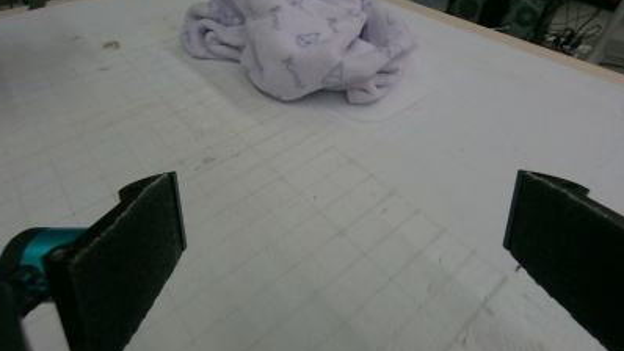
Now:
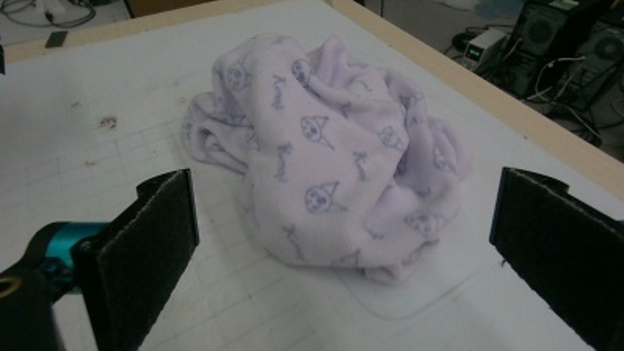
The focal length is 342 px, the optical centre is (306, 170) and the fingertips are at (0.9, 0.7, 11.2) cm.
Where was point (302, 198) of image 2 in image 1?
[294, 40]
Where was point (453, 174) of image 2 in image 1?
[403, 28]
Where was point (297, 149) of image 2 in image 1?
[285, 9]
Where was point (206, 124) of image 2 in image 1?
[204, 22]
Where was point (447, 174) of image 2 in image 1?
[398, 26]
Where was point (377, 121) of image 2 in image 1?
[341, 1]
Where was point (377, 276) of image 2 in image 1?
[357, 95]
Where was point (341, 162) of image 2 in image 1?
[318, 22]
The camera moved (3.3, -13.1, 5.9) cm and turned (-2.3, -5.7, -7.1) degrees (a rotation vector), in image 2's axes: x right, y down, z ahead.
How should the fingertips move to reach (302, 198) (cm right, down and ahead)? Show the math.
Match in image 1: (294, 40)
Lens distortion: small
With the camera's turn undone = (294, 40) rotated by (2.3, 5.7, 7.1) degrees = (345, 25)
Disparity in y = 25 - 198 = -173 px
Pixels from centre = 25 - 170 = -145 px
Depth = (focal length × move down - pixels from centre × move ahead) / disparity = (342 × (-13.1) - (-145) × 5.9) / (-173) = (-4480.2 - (-855.5)) / (-173) = -3624.7 / (-173) = 21.0 cm
Right of the camera = (x - centre x) × depth / focal length = (302 - 306) × 21.0 / 342 = -0.2 cm
Down from the camera = (y - centre y) × depth / focal length = (198 - 170) × 21.0 / 342 = 1.7 cm
Offset = (right, down, depth) - fingertips = (-0.2, 1.7, 21.0) - (0.9, 0.7, 11.2) = (-1.1, 1.0, 9.8) cm
Between the fingers? no
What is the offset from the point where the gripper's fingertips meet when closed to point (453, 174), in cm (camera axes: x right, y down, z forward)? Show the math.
Match in image 1: (403, 28)
Lens distortion: small
With the camera's turn undone = (403, 28) rotated by (2.3, 5.7, 7.1) degrees = (462, 22)
Disparity in y = 22 - 174 = -152 px
Pixels from centre = 22 - 170 = -148 px
Depth = (focal length × move down - pixels from centre × move ahead) / disparity = (342 × (-13.1) - (-148) × 5.9) / (-152) = (-4480.2 - (-873.2)) / (-152) = -3607 / (-152) = 23.7 cm
Right of the camera = (x - centre x) × depth / focal length = (453 - 306) × 23.7 / 342 = 10.2 cm
Down from the camera = (y - centre y) × depth / focal length = (174 - 170) × 23.7 / 342 = 0.3 cm
Offset = (right, down, depth) - fingertips = (10.2, 0.3, 23.7) - (0.9, 0.7, 11.2) = (9.3, -0.4, 12.5) cm
Between the fingers? no
